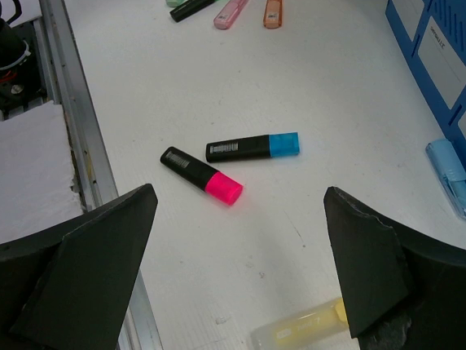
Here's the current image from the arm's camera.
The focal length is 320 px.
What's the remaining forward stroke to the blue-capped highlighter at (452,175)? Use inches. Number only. 4.0
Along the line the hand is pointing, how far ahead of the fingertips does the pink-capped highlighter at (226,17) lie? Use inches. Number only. 15.1
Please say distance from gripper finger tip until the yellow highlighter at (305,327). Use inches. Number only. 6.7
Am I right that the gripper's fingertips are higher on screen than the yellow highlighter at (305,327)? yes
